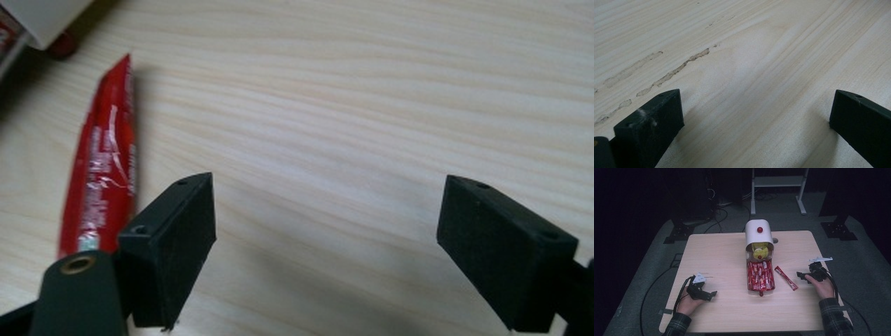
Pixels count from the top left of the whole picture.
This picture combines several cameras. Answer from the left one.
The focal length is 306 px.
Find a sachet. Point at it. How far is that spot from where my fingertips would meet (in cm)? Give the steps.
Where the fingertips would meet: at (320, 185), depth ≈ 11.2 cm
Sachet: at (105, 174), depth ≈ 12.4 cm
Ahead = object depth - fingertip depth = 12.4 - 11.2 = 1.2 cm
Right of the fingertips ≈ -8.7 cm
Down from the fingertips ≈ -0.4 cm
Total distance = √(ahead² + right² + down²) = √(1.2² + (-8.7)² + (-0.4)²) = 8.8 cm
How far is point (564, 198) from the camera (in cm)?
12.1
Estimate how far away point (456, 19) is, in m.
0.169
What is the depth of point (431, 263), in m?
0.113
